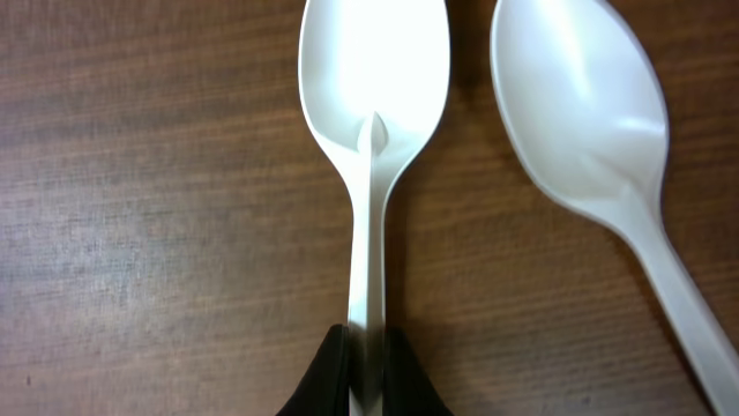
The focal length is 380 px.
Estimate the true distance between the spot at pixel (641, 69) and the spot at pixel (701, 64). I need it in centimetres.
About 2.6 cm.
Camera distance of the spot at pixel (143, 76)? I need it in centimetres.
Somewhere near 11.1 cm.
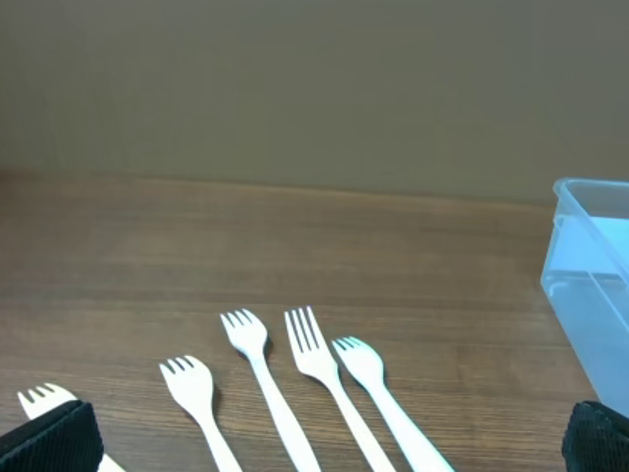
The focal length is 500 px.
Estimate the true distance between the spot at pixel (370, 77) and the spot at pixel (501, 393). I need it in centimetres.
About 37.6 cm.
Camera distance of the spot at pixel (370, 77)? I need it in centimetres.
Somewhere near 56.3 cm.
